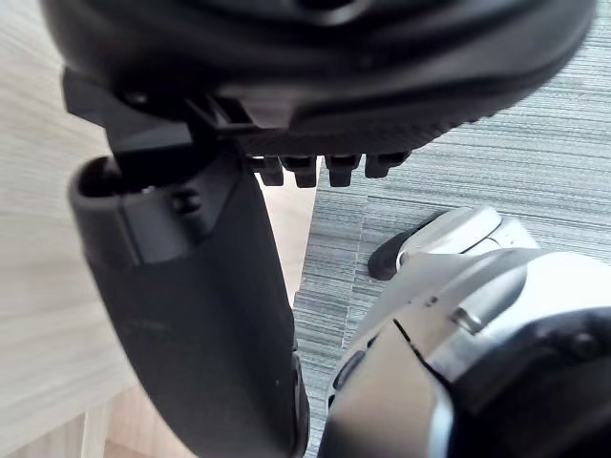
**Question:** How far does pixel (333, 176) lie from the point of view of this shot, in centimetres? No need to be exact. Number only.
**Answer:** 13

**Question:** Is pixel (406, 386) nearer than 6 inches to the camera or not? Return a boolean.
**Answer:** True

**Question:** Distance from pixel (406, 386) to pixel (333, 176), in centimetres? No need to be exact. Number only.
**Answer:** 8

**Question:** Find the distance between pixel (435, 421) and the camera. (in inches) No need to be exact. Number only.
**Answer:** 3

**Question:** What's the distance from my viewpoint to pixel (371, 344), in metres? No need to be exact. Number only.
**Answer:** 0.11

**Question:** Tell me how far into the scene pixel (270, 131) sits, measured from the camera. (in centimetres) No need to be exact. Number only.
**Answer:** 6

